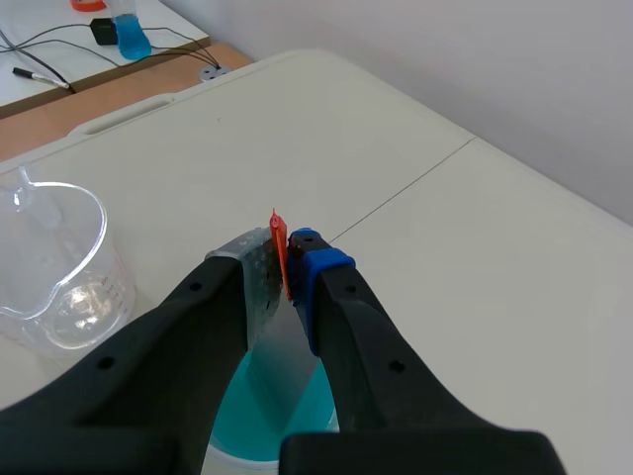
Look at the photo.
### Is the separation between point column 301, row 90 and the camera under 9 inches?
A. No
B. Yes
A

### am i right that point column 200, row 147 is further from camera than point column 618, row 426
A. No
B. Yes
B

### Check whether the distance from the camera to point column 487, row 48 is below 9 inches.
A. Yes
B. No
B

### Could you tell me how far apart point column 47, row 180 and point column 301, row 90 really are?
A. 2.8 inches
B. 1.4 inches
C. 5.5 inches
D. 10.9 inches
D

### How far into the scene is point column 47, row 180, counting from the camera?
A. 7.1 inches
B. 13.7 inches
B

